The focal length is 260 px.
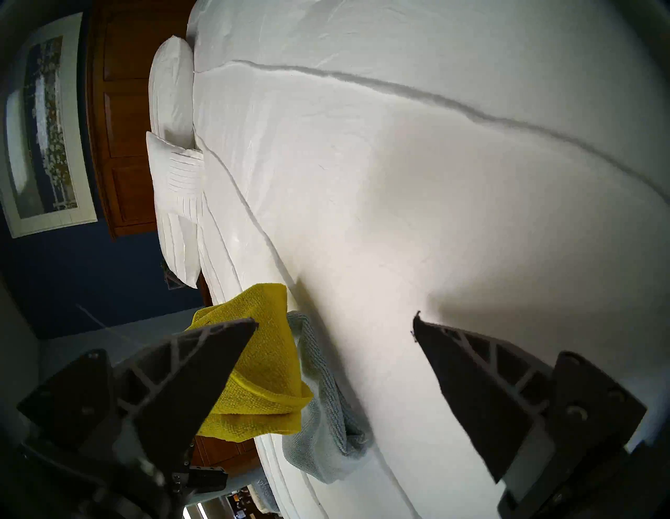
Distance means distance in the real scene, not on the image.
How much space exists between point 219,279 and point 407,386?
0.855 meters

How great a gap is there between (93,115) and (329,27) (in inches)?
68.66

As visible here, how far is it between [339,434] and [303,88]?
0.978 ft

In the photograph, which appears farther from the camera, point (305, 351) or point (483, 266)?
point (305, 351)

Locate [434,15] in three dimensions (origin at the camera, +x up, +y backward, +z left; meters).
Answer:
(0.118, -0.103, -0.051)

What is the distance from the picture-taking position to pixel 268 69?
0.953 feet

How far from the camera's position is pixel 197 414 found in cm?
7.2

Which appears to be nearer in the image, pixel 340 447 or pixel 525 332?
pixel 525 332

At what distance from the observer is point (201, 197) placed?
100.1 centimetres

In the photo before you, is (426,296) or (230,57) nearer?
(426,296)

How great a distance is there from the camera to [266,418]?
0.171 meters

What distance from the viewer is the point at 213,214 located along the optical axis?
2.624 feet

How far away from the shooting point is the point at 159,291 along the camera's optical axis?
2.200 meters

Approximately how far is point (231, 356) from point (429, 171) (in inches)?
4.74

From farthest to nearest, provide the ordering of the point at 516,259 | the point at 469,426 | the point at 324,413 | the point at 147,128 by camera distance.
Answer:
the point at 147,128, the point at 324,413, the point at 516,259, the point at 469,426

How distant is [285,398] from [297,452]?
138mm

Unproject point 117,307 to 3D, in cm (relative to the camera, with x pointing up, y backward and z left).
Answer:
(-49.2, -208.6, 197.0)

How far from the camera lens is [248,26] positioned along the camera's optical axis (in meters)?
0.344

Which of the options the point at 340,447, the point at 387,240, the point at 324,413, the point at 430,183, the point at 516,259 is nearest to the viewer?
the point at 516,259

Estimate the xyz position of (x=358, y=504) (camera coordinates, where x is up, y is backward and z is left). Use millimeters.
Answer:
(-244, -206, -27)

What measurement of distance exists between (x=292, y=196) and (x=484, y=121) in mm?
204

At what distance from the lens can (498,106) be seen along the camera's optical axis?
0.291ft

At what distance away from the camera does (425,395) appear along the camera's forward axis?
0.133 meters
